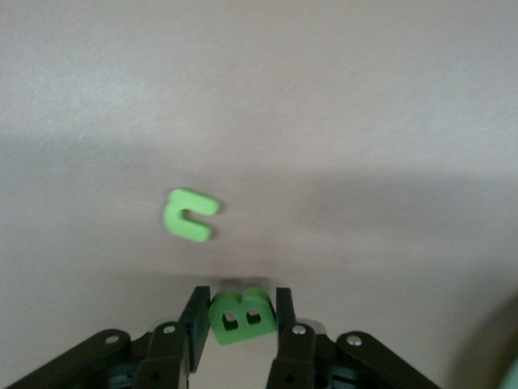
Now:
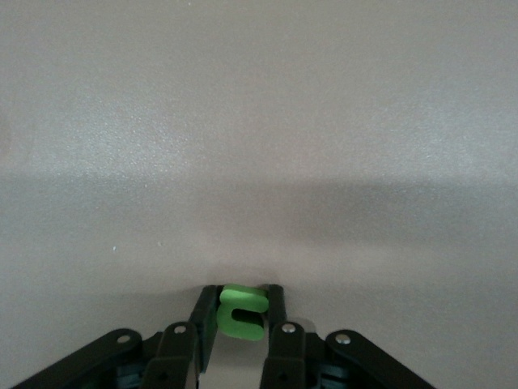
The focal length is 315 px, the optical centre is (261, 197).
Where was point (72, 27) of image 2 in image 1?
out of view
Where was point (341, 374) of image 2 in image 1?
on the gripper
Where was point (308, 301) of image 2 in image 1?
[266, 204]
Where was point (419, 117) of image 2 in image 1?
[389, 29]
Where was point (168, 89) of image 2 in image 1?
out of view
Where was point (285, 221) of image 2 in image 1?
[249, 123]
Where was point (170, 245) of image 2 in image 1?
[136, 139]
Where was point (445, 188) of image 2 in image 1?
[407, 104]
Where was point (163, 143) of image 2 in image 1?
[133, 34]
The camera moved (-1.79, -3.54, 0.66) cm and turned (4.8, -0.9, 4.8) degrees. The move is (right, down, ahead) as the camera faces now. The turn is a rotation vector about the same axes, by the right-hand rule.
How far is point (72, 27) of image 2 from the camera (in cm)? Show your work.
Match in image 1: out of view, so can't triangulate
Depth by eye ≈ 15.1 cm
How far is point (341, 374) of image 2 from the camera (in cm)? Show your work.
Match in image 1: it moves with the camera, so can't triangulate
Depth by eye ≈ 10.4 cm
